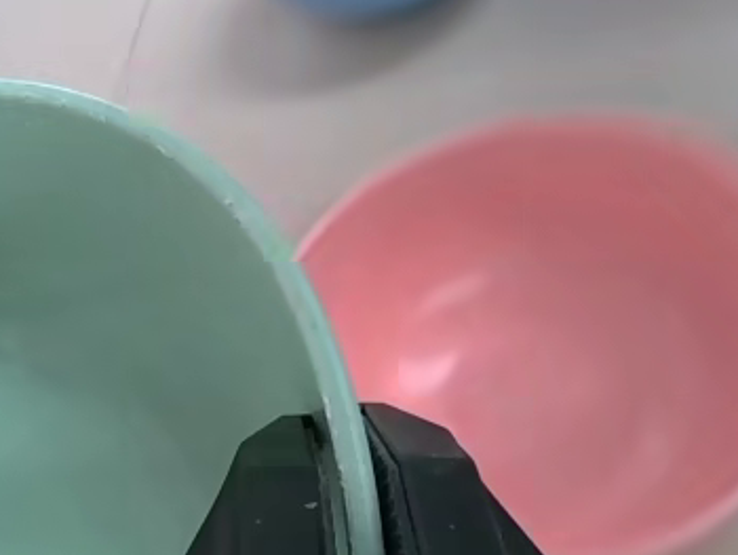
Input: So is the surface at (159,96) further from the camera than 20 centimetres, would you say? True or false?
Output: True.
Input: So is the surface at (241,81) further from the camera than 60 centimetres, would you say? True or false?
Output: False.
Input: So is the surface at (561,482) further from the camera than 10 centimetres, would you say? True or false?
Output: True.
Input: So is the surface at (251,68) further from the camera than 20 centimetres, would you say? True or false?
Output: True.
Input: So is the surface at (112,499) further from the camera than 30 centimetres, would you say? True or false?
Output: False.
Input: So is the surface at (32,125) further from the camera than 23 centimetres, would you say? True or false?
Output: False.
